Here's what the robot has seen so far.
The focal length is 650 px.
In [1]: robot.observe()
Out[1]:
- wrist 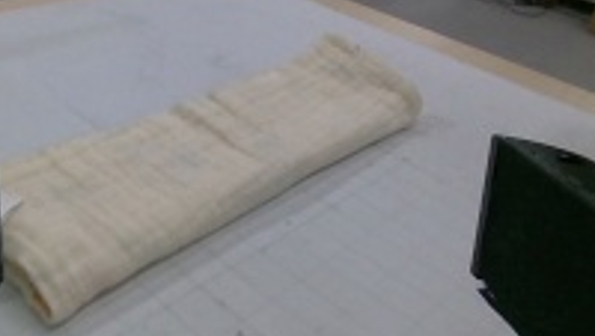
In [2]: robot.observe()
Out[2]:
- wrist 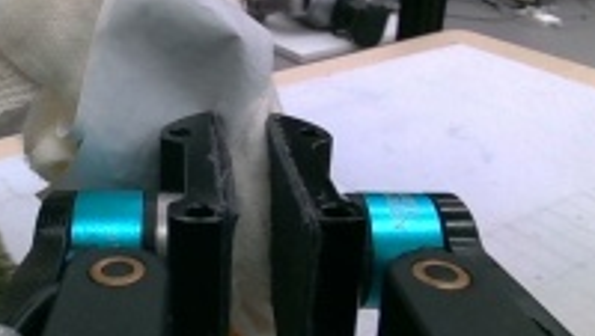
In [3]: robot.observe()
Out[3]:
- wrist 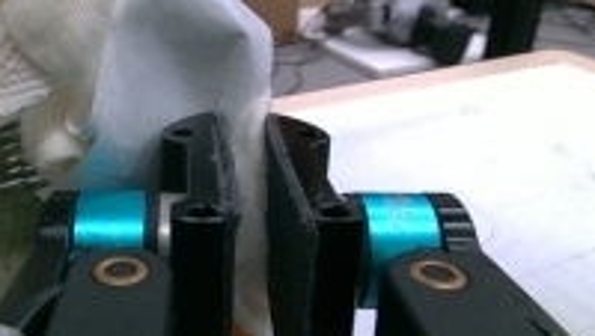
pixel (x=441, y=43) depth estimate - 274.4 centimetres
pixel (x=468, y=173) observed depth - 53.0 centimetres
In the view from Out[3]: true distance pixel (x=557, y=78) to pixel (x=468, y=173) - 27.0 centimetres
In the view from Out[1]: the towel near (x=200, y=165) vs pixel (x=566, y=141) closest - the towel near (x=200, y=165)
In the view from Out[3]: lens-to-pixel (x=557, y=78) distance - 73.8 centimetres
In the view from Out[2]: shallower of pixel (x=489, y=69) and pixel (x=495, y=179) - pixel (x=495, y=179)
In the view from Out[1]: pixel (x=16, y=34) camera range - 44.2 centimetres
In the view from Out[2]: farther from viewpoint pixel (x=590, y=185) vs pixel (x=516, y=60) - pixel (x=516, y=60)
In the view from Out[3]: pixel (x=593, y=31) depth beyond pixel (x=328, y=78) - 95.3 centimetres
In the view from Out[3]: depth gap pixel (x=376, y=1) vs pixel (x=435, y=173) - 228.1 centimetres
